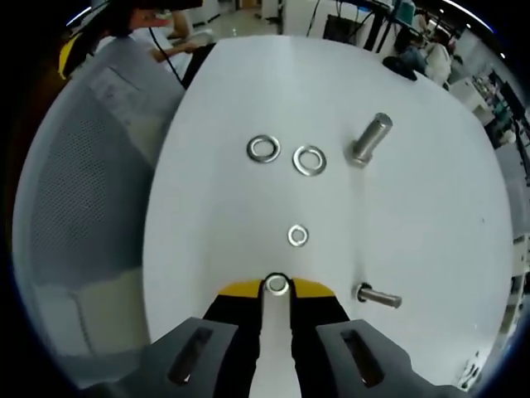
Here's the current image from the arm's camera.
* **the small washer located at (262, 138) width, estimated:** 3 cm
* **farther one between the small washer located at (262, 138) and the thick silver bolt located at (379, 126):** The small washer
